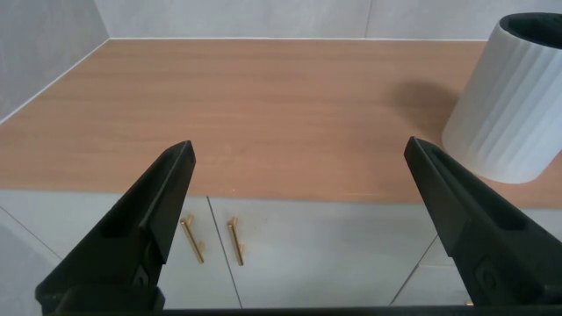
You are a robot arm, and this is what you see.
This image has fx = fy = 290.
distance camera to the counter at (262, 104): 23.9 inches
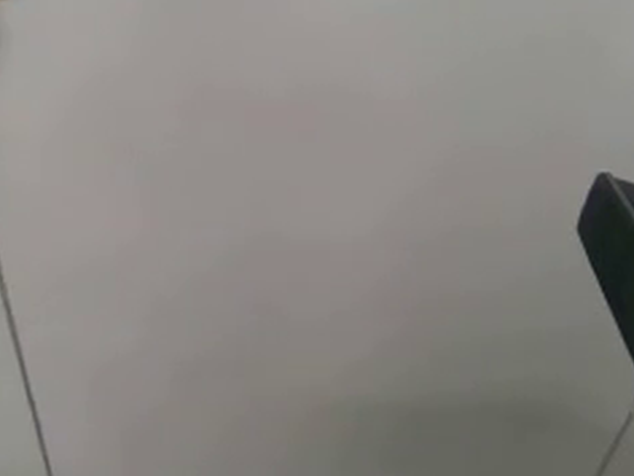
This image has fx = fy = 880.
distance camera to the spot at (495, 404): 23.6 inches
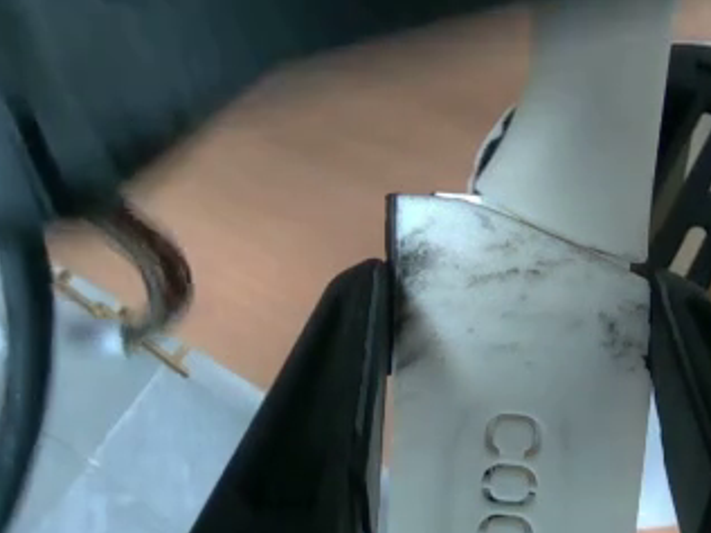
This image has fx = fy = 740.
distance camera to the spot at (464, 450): 6.0 inches
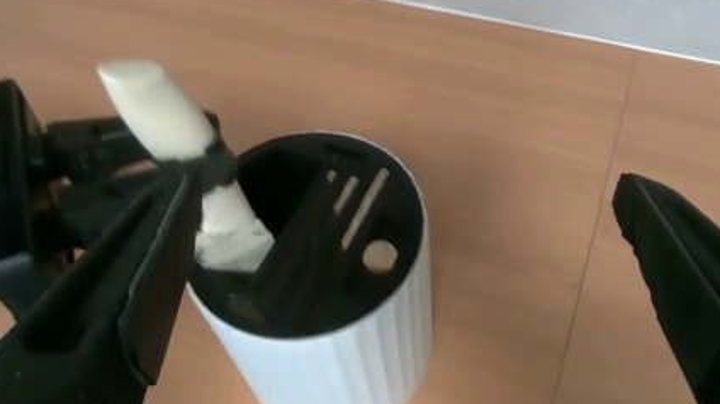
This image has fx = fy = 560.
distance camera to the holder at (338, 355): 13.4 inches
